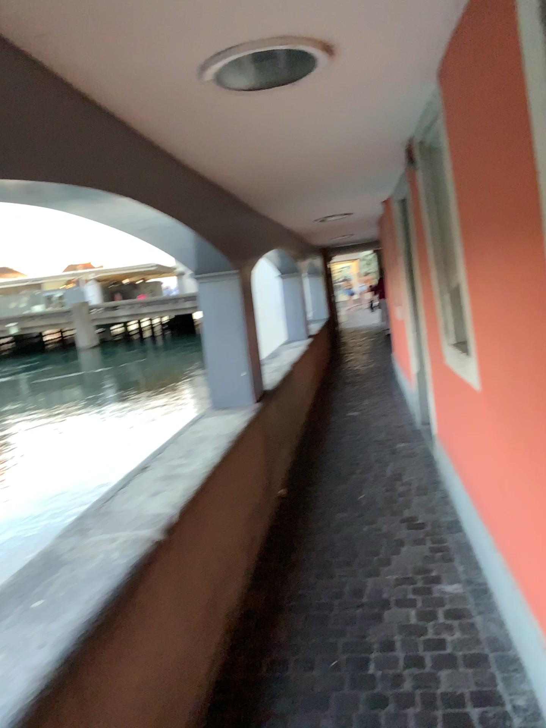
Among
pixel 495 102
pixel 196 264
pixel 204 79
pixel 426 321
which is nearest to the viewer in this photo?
pixel 495 102

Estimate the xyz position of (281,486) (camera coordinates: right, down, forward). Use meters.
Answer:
(0.07, 0.90, 4.18)

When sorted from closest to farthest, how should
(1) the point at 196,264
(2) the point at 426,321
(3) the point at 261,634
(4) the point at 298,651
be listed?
(4) the point at 298,651, (3) the point at 261,634, (2) the point at 426,321, (1) the point at 196,264

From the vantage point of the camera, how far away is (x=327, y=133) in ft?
8.48

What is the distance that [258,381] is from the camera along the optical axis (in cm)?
445

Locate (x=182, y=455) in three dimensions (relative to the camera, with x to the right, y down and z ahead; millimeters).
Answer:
(-423, 467, 2865)

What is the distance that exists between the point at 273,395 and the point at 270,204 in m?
1.45

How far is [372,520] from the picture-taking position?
3424 mm

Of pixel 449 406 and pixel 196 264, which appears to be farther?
pixel 196 264

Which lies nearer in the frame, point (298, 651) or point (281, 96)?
point (281, 96)

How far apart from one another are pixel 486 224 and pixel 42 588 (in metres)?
1.55

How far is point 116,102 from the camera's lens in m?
1.85

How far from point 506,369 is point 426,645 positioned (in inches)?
46.0

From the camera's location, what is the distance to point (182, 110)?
2008mm

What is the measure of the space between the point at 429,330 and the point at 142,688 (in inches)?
83.7

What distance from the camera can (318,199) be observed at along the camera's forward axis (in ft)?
14.5

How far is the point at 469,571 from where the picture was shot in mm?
2648

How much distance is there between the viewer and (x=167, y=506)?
2.25 metres

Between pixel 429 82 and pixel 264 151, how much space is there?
86cm

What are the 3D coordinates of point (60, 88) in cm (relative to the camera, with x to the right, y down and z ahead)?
(-58, -73, 166)

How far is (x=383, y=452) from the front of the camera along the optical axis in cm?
462

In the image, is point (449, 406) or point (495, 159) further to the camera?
point (449, 406)

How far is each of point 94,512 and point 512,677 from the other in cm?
153
